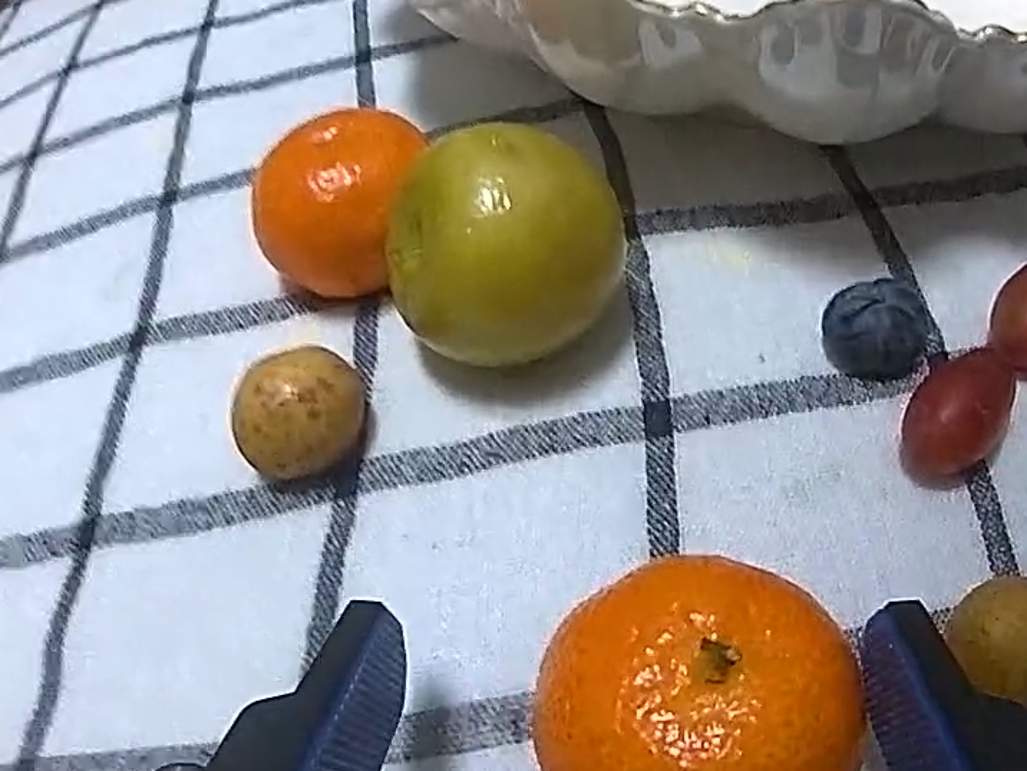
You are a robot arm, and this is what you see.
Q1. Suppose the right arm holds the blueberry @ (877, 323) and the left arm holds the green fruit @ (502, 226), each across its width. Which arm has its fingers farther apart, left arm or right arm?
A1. left arm

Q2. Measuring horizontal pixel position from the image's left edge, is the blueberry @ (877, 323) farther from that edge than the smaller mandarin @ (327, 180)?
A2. yes

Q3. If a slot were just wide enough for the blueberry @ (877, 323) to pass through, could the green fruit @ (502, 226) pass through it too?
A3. no

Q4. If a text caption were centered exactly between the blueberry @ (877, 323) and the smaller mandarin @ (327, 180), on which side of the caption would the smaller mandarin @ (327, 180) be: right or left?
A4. left

